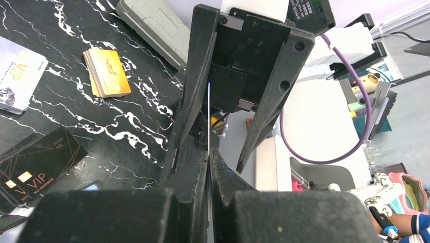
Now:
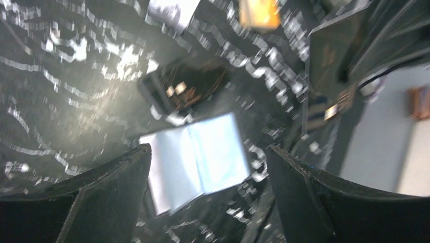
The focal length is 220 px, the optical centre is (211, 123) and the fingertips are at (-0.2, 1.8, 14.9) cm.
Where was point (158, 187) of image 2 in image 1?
out of view
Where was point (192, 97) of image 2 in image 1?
[41, 184]
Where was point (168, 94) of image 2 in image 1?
[8, 188]
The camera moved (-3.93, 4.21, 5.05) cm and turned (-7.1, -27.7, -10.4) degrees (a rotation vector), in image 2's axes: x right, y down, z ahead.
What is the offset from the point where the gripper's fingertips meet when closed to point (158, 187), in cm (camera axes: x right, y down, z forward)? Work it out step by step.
In image 1: out of view, so can't triangulate
Depth ≈ 25.8 cm
Right of the camera = (x − centre x) × depth / focal length = (158 − 211) × 25.8 / 220 = -6.2 cm
Down from the camera = (y − centre y) × depth / focal length = (187 − 123) × 25.8 / 220 = 7.5 cm
Offset = (right, down, depth) − fingertips = (-6.2, 7.5, 25.8) − (-0.2, 1.8, 14.9) = (-6.0, 5.7, 10.9) cm
Between the fingers? no
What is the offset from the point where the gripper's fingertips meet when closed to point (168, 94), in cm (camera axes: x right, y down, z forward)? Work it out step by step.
In image 1: (8, 188)
Lens distortion: small
Corrected for the turn = (8, 188) rotated by (7.1, 27.7, 10.4) degrees = (150, 127)
Disparity in y = 127 − 94 = 33 px
Pixels from centre = 127 − 123 = 4 px
Depth = (focal length × move down − pixels from centre × move ahead) / disparity = (220 × 4.21 − 4 × 5.05) / 33 = (926.2 − 20.2) / 33 = 906 / 33 = 27.5 cm
Right of the camera = (x − centre x) × depth / focal length = (168 − 211) × 27.5 / 220 = -5.4 cm
Down from the camera = (y − centre y) × depth / focal length = (94 − 123) × 27.5 / 220 = -3.6 cm
Offset = (right, down, depth) − fingertips = (-5.4, -3.6, 27.5) − (-0.2, 1.8, 14.9) = (-5.2, -5.4, 12.6) cm
Between the fingers? no
